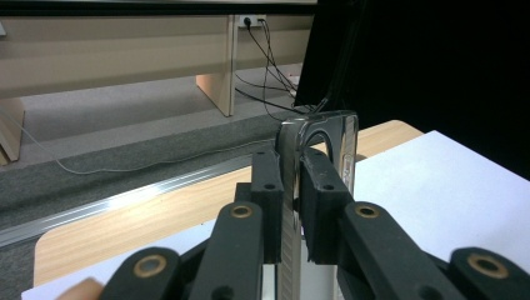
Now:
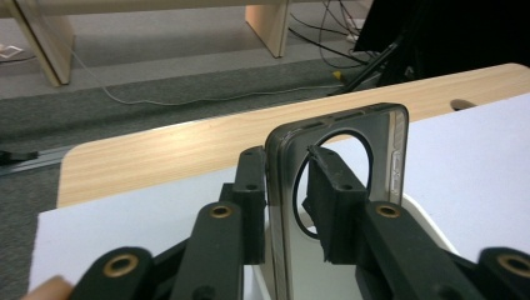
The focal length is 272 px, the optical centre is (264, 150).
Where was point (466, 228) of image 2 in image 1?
hidden
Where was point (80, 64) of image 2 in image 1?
[31, 139]
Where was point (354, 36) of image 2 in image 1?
[294, 92]
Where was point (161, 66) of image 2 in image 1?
[117, 134]
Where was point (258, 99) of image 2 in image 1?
[213, 156]
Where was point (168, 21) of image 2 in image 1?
[122, 91]
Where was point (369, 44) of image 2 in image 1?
[305, 99]
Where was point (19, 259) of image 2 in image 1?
out of view
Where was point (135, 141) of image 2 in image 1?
[99, 221]
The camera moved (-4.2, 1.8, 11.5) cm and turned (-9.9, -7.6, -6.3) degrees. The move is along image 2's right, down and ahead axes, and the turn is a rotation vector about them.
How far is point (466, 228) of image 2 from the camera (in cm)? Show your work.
Same point in image 1: hidden, so can't triangulate
Depth ≈ 25.3 cm
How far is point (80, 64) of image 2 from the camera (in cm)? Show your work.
Same point in image 1: (31, 139)
Lens distortion: small
Without the rotation = (31, 139) rotated by (9.9, 7.6, 6.3) degrees = (87, 72)
Disparity in y = 72 - 64 = 8 px, too small to triangulate
Depth ≈ 151.3 cm
